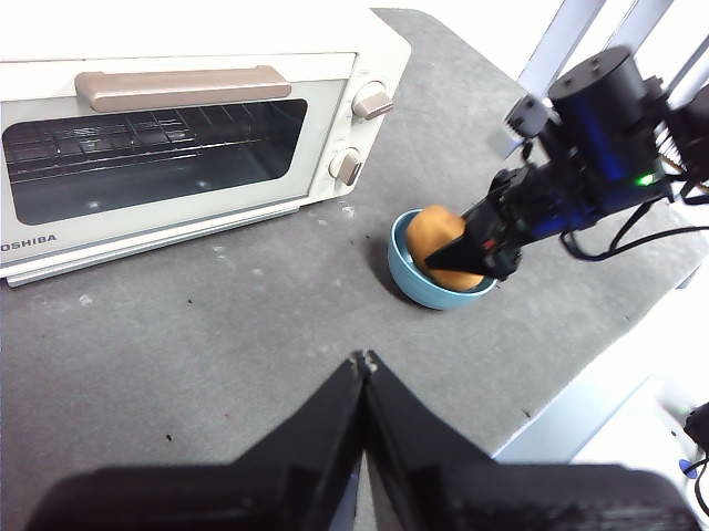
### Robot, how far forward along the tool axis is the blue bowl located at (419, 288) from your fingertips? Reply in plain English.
Along the tool axis, the blue bowl sits beyond the tool tip by 34.7cm.

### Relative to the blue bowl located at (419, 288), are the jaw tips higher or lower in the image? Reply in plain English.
In the image, the jaw tips appear lower than the blue bowl located at (419, 288).

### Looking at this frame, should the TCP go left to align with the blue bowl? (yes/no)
no

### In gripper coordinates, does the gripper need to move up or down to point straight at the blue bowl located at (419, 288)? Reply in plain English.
In the gripper's frame, the vertical direction toward the blue bowl located at (419, 288) is down.

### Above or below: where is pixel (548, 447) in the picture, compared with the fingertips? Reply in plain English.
In the picture, pixel (548, 447) is below the fingertips.

